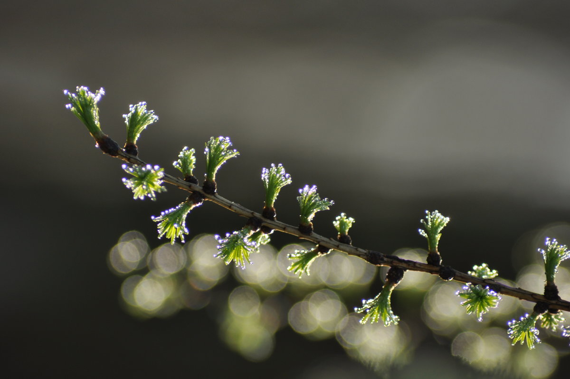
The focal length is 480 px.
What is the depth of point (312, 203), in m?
0.128
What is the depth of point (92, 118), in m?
0.115
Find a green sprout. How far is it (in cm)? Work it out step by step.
Position in the image: (86, 108)
Edges: (77, 87), (99, 139)
Apparent size = √((99 - 77)² + (139 - 87)²) = 56 px
Real size ≈ 1.3 cm
Distance from the camera = focal length · real size / apparent size = 480 · 1.3 / 56 = 11.1 cm
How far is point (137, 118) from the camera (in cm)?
12.2
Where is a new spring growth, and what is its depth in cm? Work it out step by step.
Position in the image: (382, 301)
Edges: (372, 322), (399, 268)
Apparent size = √((399 - 372)² + (322 - 268)²) = 60 px
Real size ≈ 1.6 cm
Distance from the camera = focal length · real size / apparent size = 480 · 1.6 / 60 = 12.8 cm
